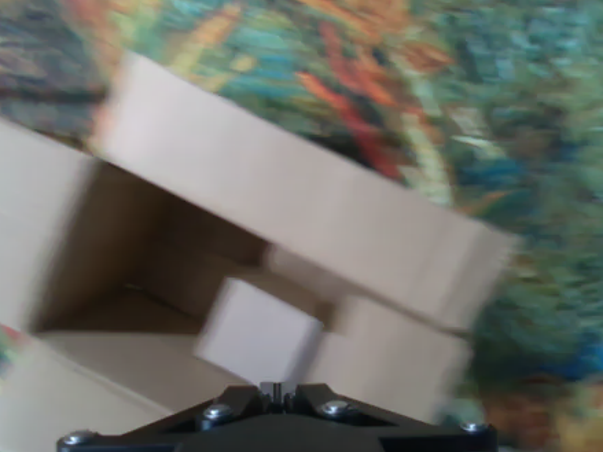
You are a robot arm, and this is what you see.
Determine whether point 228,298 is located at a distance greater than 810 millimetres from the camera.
No
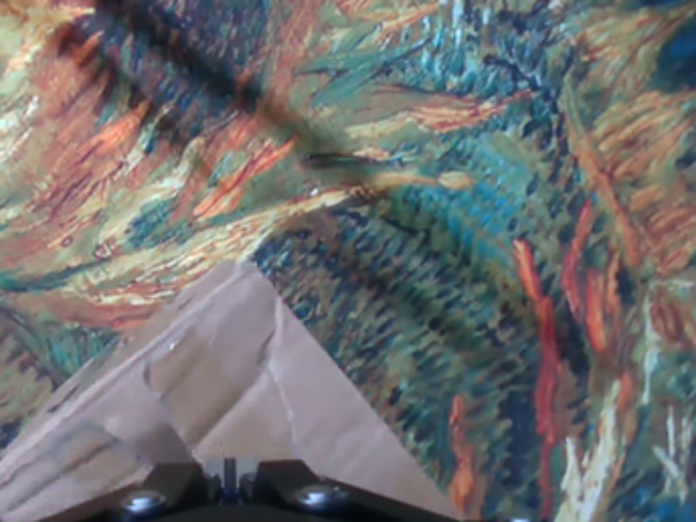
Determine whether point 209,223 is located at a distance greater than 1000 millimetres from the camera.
No
